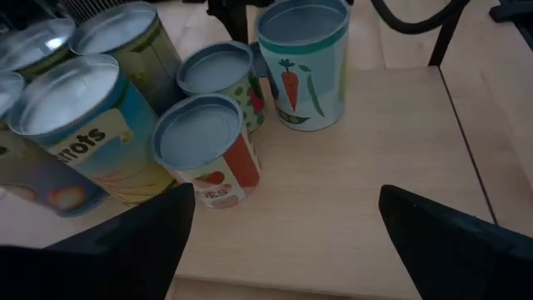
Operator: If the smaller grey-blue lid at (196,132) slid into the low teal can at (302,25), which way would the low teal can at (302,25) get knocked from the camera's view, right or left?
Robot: right
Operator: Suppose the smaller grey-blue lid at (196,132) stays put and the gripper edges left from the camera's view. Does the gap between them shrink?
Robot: yes
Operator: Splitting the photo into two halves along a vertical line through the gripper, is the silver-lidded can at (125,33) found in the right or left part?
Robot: left
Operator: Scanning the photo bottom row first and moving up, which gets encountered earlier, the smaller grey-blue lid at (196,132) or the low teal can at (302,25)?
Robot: the smaller grey-blue lid
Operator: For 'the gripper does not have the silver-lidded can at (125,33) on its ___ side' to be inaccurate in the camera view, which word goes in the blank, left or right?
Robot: left
